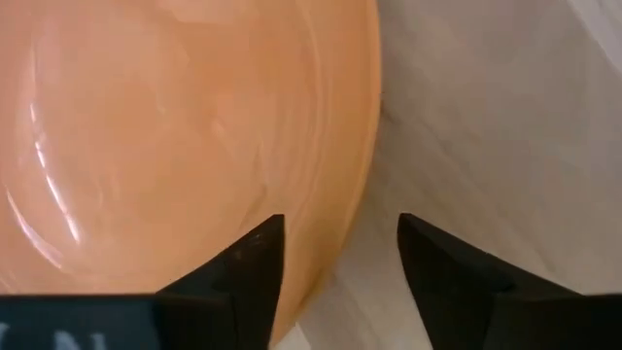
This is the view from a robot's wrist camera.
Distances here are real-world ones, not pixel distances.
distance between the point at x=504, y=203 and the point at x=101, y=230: 18.0 centimeters
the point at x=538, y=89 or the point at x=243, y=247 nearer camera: the point at x=243, y=247
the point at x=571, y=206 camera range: 10.9 centimeters
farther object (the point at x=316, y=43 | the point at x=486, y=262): the point at x=316, y=43
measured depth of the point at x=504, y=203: 11.4 centimeters
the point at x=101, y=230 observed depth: 15.5 centimeters
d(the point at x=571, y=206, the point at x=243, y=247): 11.2 centimeters
